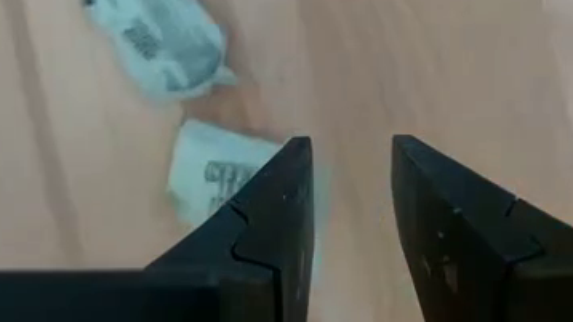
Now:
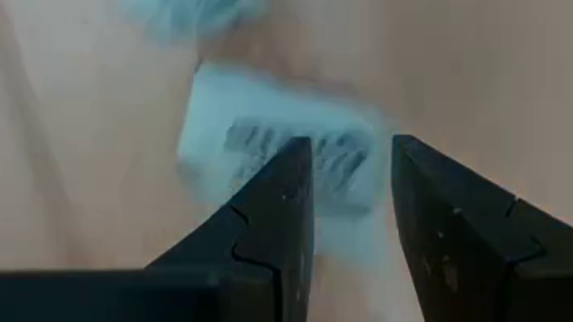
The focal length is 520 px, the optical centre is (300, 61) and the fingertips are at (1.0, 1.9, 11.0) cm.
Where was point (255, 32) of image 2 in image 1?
[225, 97]
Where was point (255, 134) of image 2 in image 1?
[224, 171]
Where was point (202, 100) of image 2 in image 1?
[185, 146]
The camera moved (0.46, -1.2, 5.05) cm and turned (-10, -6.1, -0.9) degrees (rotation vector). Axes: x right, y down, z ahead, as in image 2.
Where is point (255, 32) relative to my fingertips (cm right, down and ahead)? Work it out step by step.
Same point in image 1: (225, 97)
Lens distortion: small
With the camera's turn undone = (225, 97) rotated by (10, 6.1, 0.9) degrees = (281, 5)
Disparity in y = 5 - 32 = -27 px
Pixels from centre = 5 - 61 = -56 px
Depth = (focal length * move down - pixels from centre * move ahead) / disparity = (520 * (-1.2) - (-56) * 5.05) / (-27) = (-624 - (-282.8)) / (-27) = -341.2 / (-27) = 12.6 cm
Right of the camera = (x - centre x) * depth / focal length = (255 - 300) * 12.6 / 520 = -1.1 cm
Down from the camera = (y - centre y) * depth / focal length = (32 - 61) * 12.6 / 520 = -0.7 cm
From the fingertips = (right, down, depth) - fingertips = (-1.1, -0.7, 12.6) - (1.0, 1.9, 11.0) = (-2.1, -2.6, 1.6) cm
Between the fingers? no
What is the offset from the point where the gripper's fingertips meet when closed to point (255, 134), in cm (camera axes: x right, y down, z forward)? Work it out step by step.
Same point in image 1: (224, 171)
Lens distortion: small
With the camera's turn undone = (224, 171) rotated by (10, 6.1, 0.9) degrees = (280, 77)
Disparity in y = 77 - 134 = -57 px
Pixels from centre = 77 - 61 = 16 px
Depth = (focal length * move down - pixels from centre * move ahead) / disparity = (520 * (-1.2) - 16 * 5.05) / (-57) = (-624 - 80.8) / (-57) = -704.8 / (-57) = 12.4 cm
Right of the camera = (x - centre x) * depth / focal length = (255 - 300) * 12.4 / 520 = -1.1 cm
Down from the camera = (y - centre y) * depth / focal length = (134 - 61) * 12.4 / 520 = 1.7 cm
From the fingertips = (right, down, depth) - fingertips = (-1.1, 1.7, 12.4) - (1.0, 1.9, 11.0) = (-2.1, -0.2, 1.4) cm
Between the fingers? maybe
